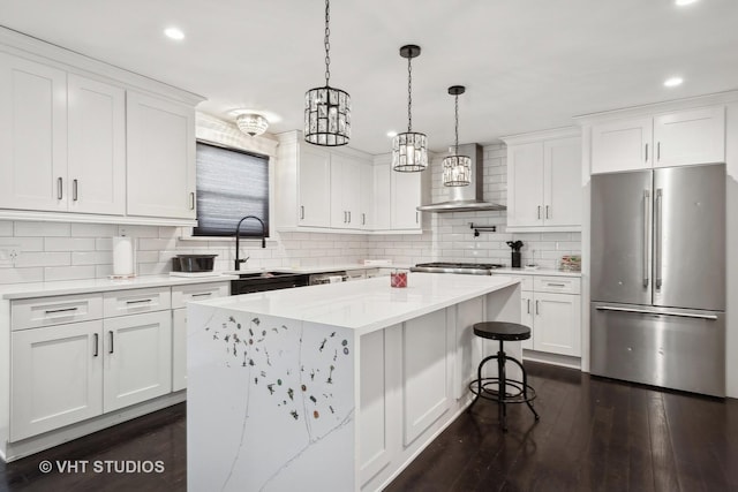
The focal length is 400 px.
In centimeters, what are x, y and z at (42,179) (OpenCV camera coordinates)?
(-207, -42, 253)

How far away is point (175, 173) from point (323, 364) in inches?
101

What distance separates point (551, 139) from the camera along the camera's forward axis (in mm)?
4359

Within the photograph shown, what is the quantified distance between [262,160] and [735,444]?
181 inches

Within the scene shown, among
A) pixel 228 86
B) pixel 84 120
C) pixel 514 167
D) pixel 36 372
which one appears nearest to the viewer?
pixel 36 372

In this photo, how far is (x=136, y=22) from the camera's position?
229 centimetres

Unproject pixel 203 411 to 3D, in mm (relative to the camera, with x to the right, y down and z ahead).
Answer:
(-750, 753, 1814)

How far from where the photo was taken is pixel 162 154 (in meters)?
3.19

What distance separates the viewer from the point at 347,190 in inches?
207

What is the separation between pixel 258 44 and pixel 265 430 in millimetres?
2251

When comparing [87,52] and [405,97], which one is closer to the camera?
[87,52]

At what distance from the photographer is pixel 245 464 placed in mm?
1673

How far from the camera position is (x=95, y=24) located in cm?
232

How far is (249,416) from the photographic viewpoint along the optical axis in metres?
1.65

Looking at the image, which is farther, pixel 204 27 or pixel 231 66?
pixel 231 66

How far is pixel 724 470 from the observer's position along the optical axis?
2152mm

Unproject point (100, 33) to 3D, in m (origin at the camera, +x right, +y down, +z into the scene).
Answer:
(-1.62, -1.28, 2.42)

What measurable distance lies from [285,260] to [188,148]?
179 centimetres

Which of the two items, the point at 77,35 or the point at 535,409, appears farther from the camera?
the point at 535,409

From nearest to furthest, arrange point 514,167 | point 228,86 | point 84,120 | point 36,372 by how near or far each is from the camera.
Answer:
1. point 36,372
2. point 84,120
3. point 228,86
4. point 514,167

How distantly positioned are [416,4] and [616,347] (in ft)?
11.0

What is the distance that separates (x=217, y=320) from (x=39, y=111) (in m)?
1.98

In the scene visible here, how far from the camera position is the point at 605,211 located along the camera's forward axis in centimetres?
373
